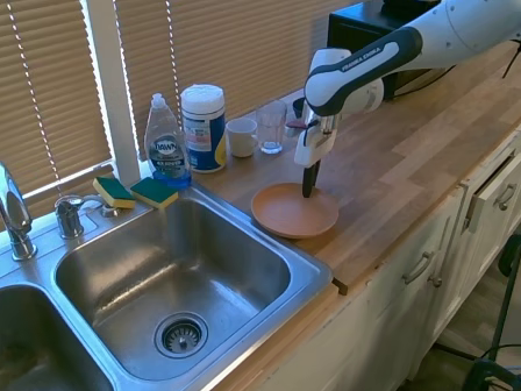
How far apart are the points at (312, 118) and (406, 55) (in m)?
0.293
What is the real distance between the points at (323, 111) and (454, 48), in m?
0.254
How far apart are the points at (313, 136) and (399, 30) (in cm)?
29.3
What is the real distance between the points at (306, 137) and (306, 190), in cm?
16.5
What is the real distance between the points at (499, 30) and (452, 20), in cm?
7.0
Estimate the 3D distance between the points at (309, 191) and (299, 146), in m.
0.149
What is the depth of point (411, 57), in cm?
78.7
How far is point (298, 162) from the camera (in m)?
1.010
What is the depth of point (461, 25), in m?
0.741
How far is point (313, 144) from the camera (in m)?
1.001
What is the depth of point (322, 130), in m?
1.047
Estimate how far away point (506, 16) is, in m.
0.703
